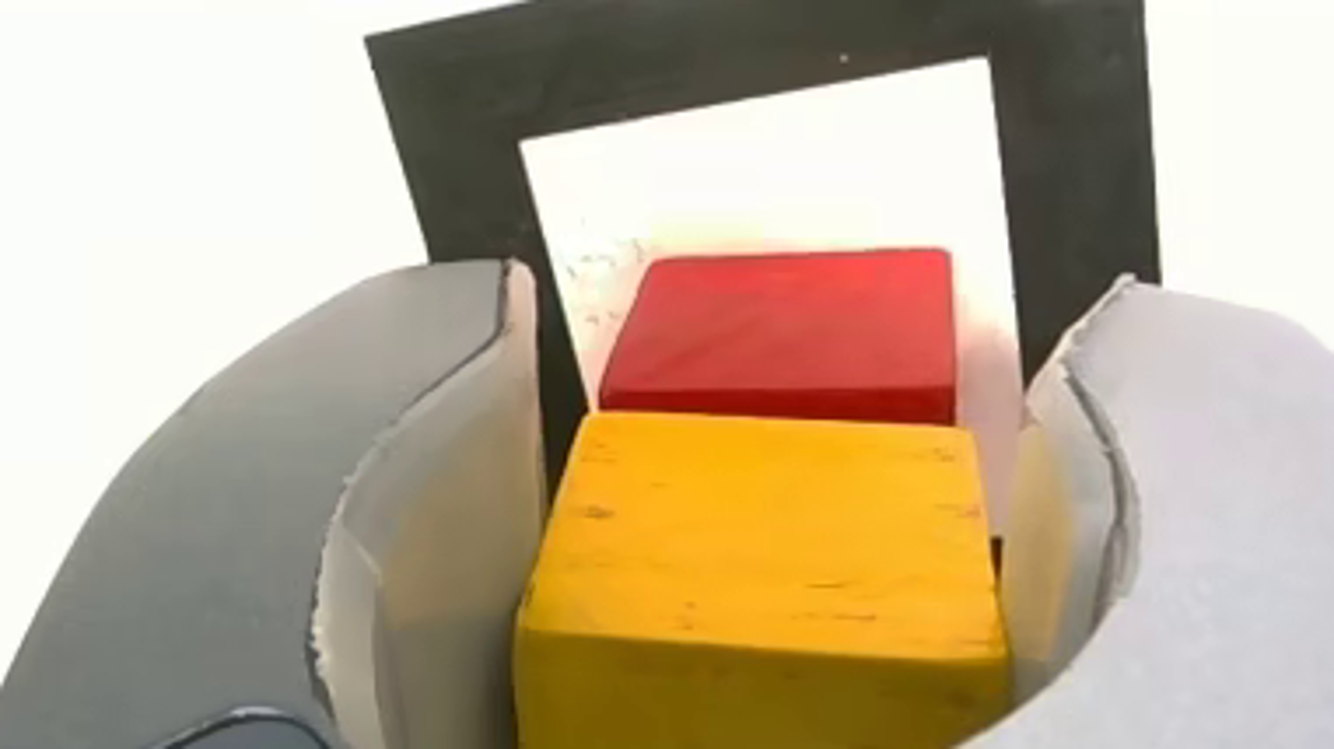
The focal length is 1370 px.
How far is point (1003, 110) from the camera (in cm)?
16.9
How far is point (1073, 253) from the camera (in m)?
0.176
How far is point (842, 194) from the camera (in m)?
0.180
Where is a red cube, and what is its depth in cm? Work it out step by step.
Pixel: (838, 337)
Endpoints: (621, 336), (954, 336)
Apparent size = 954 − 621 = 333 px
Actual size ≈ 3.9 cm
Distance = focal length × actual size ÷ apparent size = 1370 × 3.9 ÷ 333 = 16.0 cm
